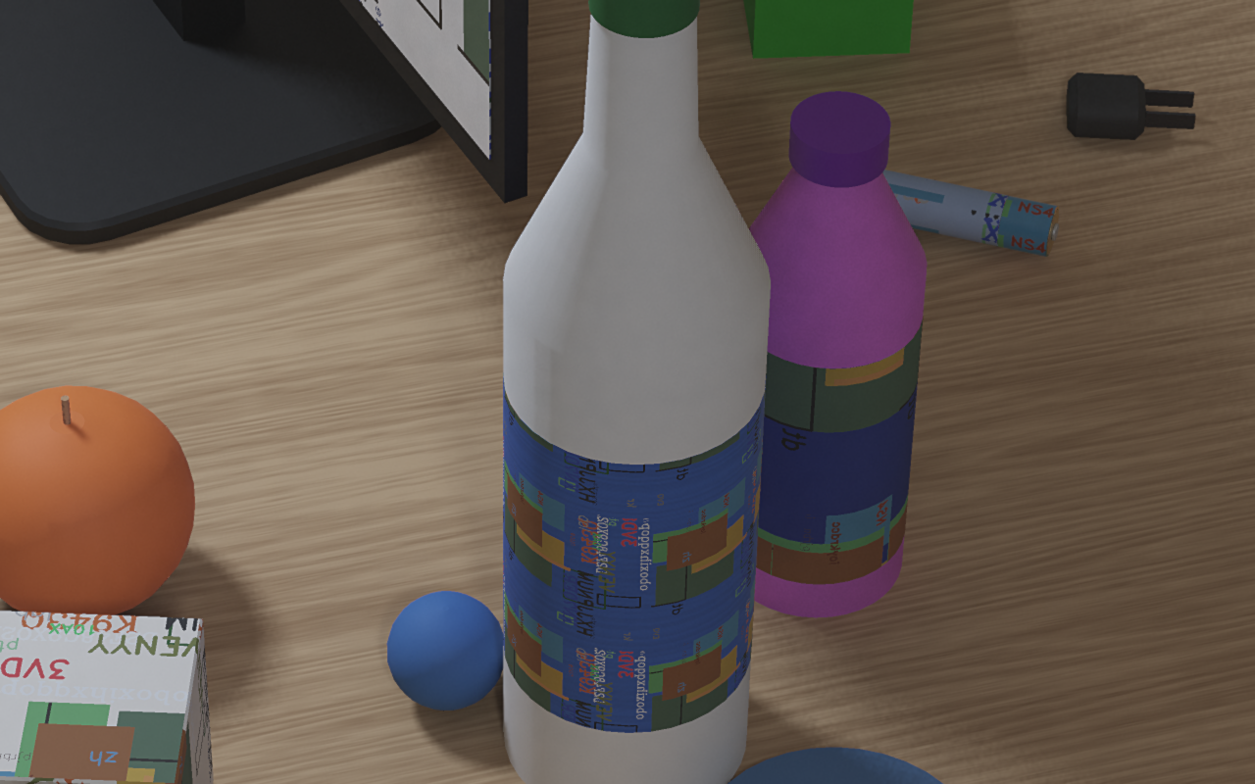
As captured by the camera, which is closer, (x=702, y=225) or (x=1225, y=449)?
(x=702, y=225)

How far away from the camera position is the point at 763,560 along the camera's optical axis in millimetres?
1403

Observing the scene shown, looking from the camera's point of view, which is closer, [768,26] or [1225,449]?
[1225,449]

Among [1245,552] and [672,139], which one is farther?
[1245,552]

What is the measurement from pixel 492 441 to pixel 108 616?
0.672 feet

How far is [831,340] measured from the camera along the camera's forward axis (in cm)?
133.2

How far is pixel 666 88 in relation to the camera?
46.64 inches

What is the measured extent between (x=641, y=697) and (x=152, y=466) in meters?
0.178

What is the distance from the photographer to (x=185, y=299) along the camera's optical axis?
1.522 m

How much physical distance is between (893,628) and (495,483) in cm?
14.5

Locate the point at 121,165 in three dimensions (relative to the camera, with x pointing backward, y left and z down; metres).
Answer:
(-1.560, 0.180, -0.081)

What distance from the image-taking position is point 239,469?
4.785 feet

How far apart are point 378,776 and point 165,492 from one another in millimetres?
112

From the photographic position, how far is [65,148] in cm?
156.6

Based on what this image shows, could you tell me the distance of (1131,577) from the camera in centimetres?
142.8

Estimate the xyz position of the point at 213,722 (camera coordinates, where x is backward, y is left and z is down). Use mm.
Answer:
(-1373, 129, 103)

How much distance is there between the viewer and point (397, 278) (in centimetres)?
153.2
